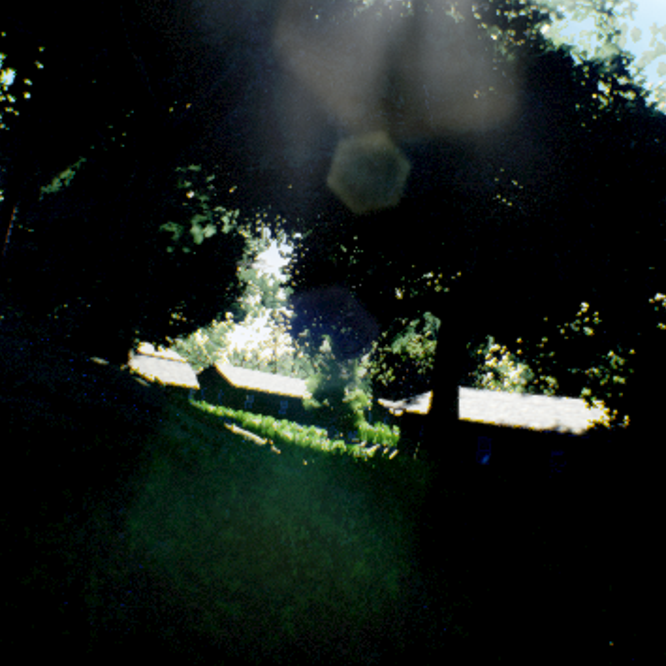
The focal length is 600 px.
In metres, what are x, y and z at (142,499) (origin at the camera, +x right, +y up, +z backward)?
(-1.73, -1.48, -5.82)

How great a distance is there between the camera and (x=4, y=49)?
81.5 feet

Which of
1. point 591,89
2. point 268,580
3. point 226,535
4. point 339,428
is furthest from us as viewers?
point 339,428

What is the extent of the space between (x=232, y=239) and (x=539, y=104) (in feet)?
106

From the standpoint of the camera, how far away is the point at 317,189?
30.3 m

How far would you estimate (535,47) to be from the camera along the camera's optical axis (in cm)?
2058

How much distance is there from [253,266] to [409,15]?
33164mm

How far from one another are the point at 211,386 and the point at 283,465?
73683 millimetres

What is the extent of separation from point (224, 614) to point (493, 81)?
21186 millimetres

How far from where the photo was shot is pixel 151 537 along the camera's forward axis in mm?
5988

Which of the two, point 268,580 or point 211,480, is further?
point 268,580

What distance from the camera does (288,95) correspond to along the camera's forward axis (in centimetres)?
2702

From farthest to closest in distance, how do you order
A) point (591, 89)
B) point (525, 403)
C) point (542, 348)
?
point (525, 403) > point (542, 348) > point (591, 89)

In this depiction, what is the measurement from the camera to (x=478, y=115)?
21.4 meters

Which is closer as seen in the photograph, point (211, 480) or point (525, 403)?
point (211, 480)

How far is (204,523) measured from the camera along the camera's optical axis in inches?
255

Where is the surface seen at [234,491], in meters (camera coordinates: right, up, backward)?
(-1.01, -1.61, -6.56)

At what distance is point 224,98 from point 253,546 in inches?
836

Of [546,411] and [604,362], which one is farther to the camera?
[546,411]

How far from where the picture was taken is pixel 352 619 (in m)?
7.78

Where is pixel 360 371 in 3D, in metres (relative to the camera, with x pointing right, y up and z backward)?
(3.61, -4.75, -79.50)

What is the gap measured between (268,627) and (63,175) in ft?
92.8

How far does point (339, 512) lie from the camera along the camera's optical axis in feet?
24.4
